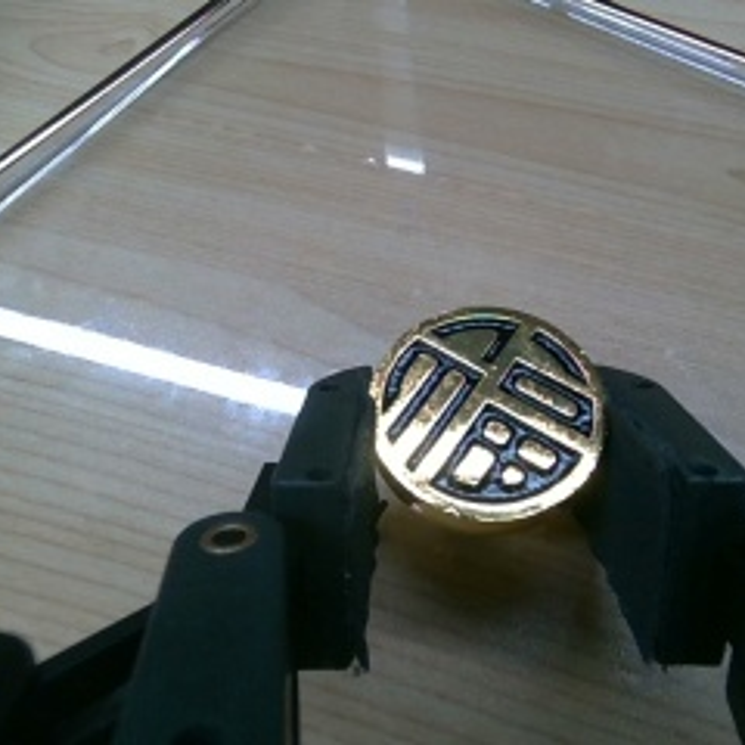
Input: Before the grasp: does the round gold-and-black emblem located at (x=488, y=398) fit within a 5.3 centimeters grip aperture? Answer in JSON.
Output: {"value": true}
